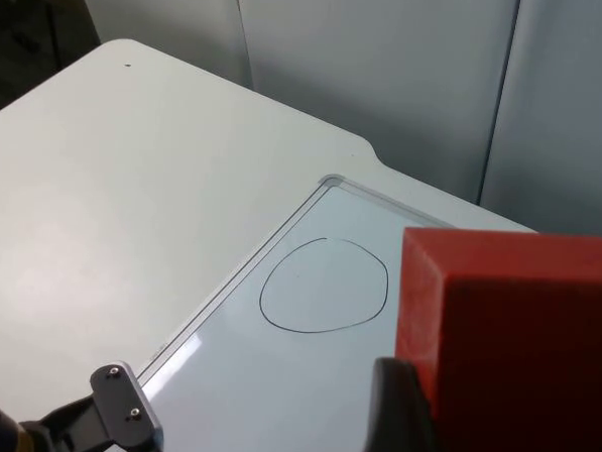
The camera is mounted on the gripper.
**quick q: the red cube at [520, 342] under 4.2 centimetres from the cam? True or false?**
false

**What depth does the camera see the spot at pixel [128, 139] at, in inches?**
33.0 inches

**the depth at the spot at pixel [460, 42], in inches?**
26.4 inches

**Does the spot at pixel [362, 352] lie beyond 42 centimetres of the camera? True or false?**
true

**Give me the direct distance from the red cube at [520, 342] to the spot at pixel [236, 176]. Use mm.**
701 millimetres

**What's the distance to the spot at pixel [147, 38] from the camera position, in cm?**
109.3 centimetres

